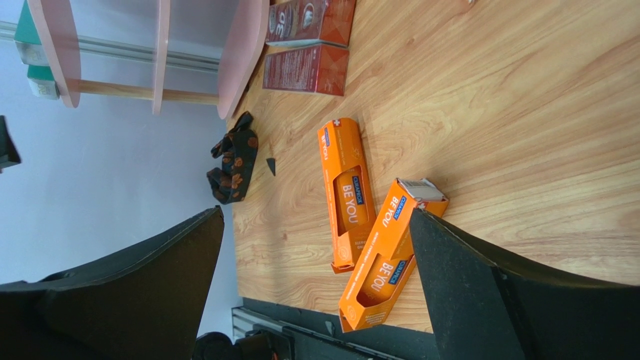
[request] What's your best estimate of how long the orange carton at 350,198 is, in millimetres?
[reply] 154mm.
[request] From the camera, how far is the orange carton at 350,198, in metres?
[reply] 0.346m.
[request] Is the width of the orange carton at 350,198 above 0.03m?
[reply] Yes.
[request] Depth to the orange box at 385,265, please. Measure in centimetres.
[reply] 29.1cm.
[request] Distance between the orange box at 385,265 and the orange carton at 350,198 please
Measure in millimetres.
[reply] 84mm.
